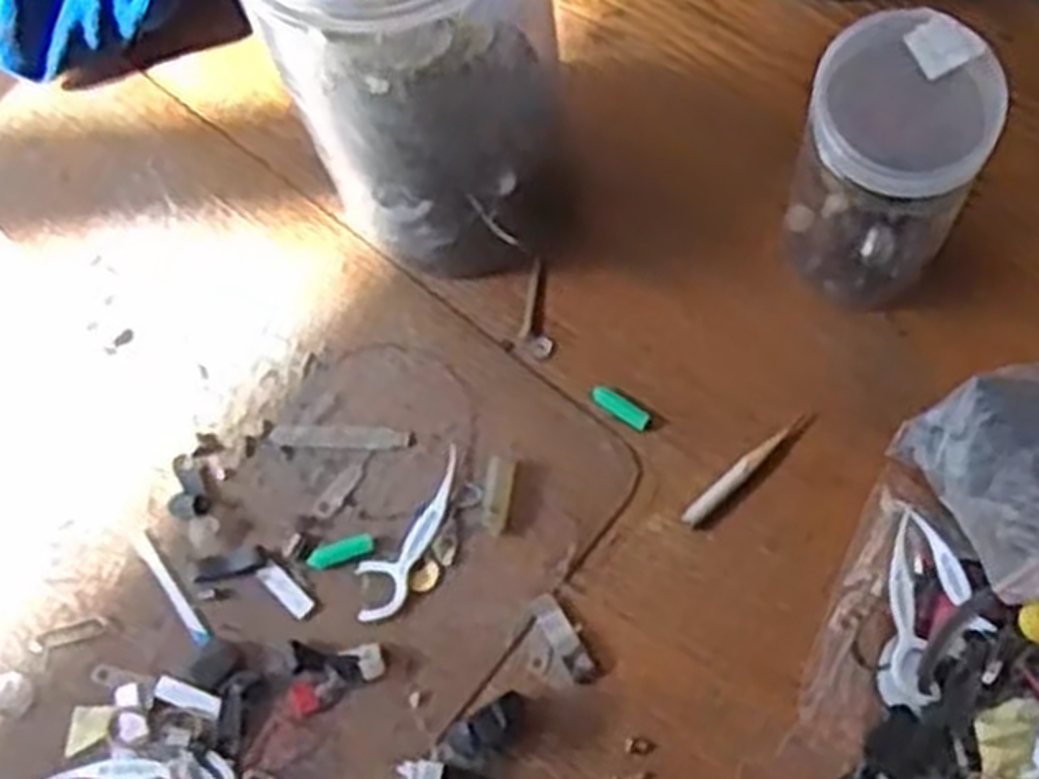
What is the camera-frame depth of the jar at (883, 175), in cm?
49.5
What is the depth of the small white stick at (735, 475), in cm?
52.5
